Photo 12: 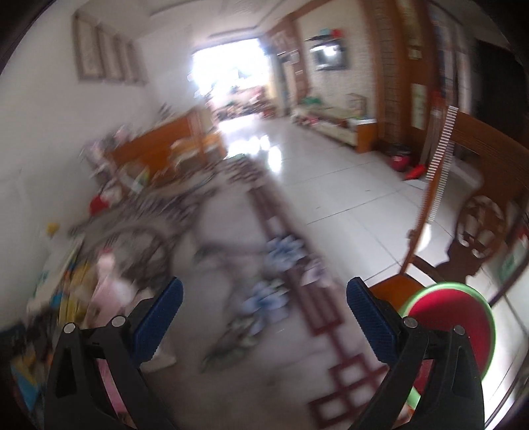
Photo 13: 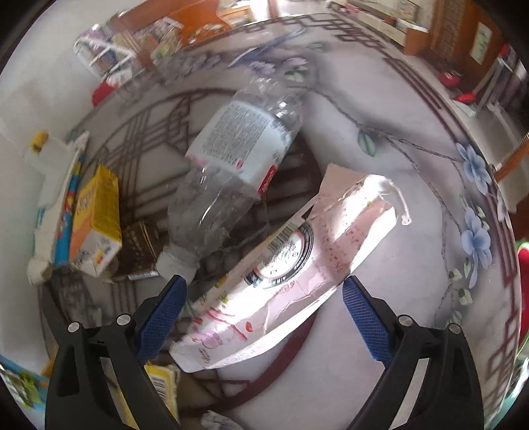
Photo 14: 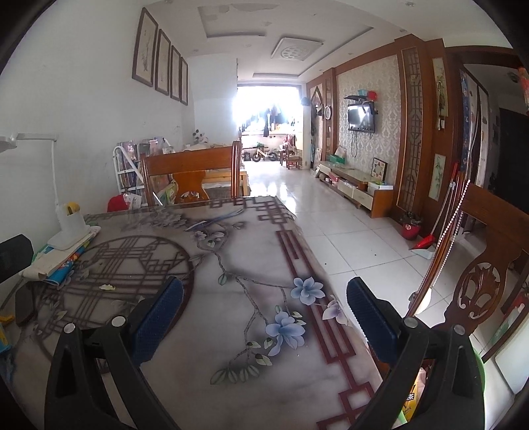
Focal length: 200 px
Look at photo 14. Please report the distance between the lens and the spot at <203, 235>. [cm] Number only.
50.1
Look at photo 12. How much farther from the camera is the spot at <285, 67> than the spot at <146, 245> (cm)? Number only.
316.6
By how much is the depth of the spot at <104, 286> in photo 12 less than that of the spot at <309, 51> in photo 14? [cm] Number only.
230.4
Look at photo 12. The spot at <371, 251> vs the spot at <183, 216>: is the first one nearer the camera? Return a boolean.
False
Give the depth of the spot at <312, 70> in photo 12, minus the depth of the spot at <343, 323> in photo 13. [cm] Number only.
271.0
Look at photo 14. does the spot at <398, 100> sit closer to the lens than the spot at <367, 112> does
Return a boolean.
True
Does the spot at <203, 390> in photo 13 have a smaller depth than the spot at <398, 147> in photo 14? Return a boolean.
True
